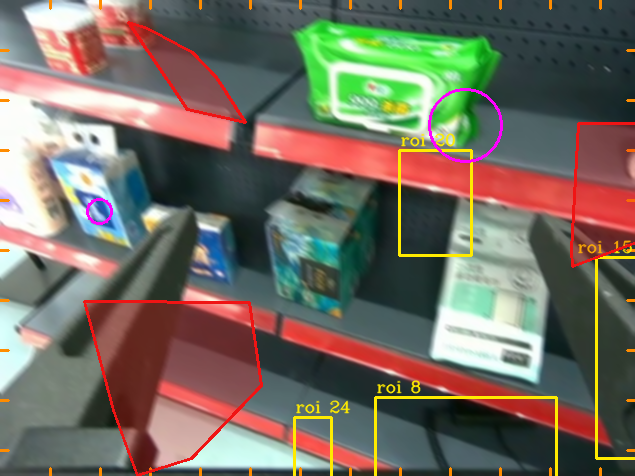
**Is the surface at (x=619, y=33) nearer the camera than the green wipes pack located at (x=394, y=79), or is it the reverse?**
green wipes pack located at (x=394, y=79)

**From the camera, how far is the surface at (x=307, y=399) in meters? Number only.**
1.025

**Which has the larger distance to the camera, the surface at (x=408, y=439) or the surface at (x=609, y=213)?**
surface at (x=408, y=439)

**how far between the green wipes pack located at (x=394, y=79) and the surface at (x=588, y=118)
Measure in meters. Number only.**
0.274

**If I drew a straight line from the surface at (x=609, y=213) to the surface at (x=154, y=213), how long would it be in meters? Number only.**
0.686

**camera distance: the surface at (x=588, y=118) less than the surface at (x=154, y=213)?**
Yes.

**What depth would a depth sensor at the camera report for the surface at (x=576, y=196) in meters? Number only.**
0.440

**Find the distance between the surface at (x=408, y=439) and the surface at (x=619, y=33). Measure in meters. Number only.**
0.853

